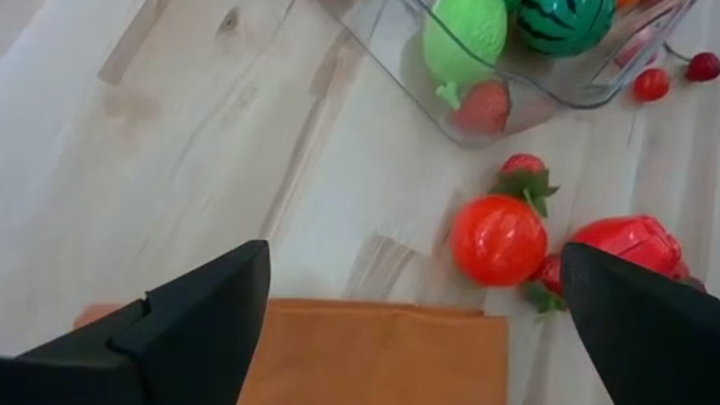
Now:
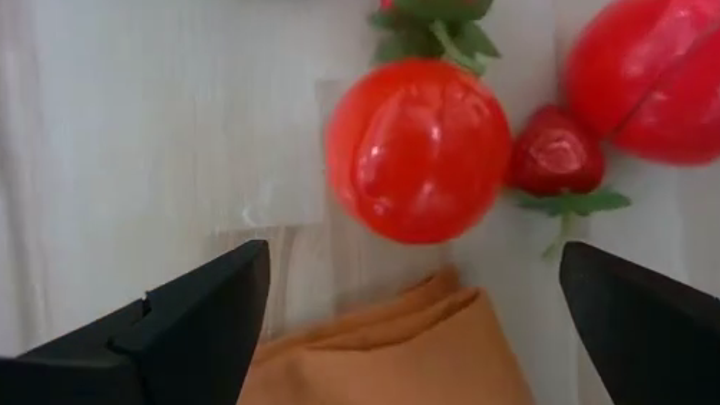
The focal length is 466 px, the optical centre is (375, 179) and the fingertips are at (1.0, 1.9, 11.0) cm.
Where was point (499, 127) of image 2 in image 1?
[541, 244]
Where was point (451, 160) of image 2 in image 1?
[516, 248]
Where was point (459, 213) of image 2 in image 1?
[507, 275]
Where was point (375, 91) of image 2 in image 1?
[490, 205]
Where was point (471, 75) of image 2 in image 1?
[537, 216]
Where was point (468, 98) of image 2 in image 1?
[534, 224]
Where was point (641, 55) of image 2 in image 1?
[608, 245]
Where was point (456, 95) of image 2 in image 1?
[529, 221]
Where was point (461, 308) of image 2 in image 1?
[492, 318]
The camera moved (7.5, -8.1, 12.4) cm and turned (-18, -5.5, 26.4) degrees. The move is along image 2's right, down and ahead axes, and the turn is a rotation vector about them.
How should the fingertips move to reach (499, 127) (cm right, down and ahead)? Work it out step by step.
In image 1: (541, 244)
Lens distortion: small
Corrected for the turn = (541, 244) rotated by (18, 5.5, -26.4) degrees = (576, 3)
Parallax in y = 3 - 127 = -124 px
Pixels from centre = 3 - 179 = -176 px
Depth = (focal length · move down - pixels from centre · move ahead) / parallax = (466 · (-8.1) - (-176) · 12.4) / (-124) = (-3774.6 - (-2182.4)) / (-124) = -1592.2 / (-124) = 12.8 cm
Right of the camera = (x - centre x) · depth / focal length = (499 - 375) · 12.8 / 466 = 3.4 cm
Down from the camera = (y - centre y) · depth / focal length = (127 - 179) · 12.8 / 466 = -1.4 cm
Offset = (right, down, depth) - fingertips = (3.4, -1.4, 12.8) - (1.0, 1.9, 11.0) = (2.4, -3.3, 1.8) cm
If I closed now, would that point be between the fingertips? no
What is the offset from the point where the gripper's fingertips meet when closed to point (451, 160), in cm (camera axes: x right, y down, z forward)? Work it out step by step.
In image 1: (516, 248)
Lens distortion: small
Corrected for the turn = (516, 248) rotated by (18, 5.5, -26.4) degrees = (552, 20)
Parallax in y = 20 - 160 = -140 px
Pixels from centre = 20 - 179 = -159 px
Depth = (focal length · move down - pixels from centre · move ahead) / parallax = (466 · (-8.1) - (-159) · 12.4) / (-140) = (-3774.6 - (-1971.6)) / (-140) = -1803 / (-140) = 12.9 cm
Right of the camera = (x - centre x) · depth / focal length = (451 - 375) · 12.9 / 466 = 2.1 cm
Down from the camera = (y - centre y) · depth / focal length = (160 - 179) · 12.9 / 466 = -0.5 cm
Offset = (right, down, depth) - fingertips = (2.1, -0.5, 12.9) - (1.0, 1.9, 11.0) = (1.1, -2.4, 1.9) cm
If I closed now, would that point be between the fingertips? no
